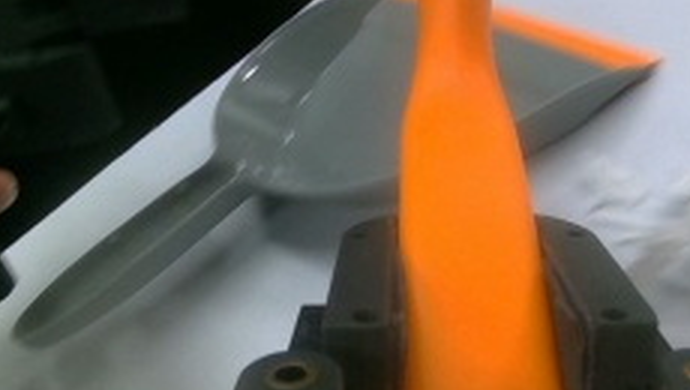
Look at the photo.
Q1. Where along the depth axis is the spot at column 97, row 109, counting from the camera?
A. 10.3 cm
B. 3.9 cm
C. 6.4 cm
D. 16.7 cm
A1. D

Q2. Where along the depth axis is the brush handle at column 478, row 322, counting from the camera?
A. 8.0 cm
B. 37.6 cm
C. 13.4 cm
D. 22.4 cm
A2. A

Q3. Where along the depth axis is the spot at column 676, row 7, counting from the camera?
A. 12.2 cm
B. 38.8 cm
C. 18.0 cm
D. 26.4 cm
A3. D

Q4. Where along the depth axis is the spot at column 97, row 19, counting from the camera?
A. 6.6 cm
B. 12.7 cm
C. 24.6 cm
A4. C

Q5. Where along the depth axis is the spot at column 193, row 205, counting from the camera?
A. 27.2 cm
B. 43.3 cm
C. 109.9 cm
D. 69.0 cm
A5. A

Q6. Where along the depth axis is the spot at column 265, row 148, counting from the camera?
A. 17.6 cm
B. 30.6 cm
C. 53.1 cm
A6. B

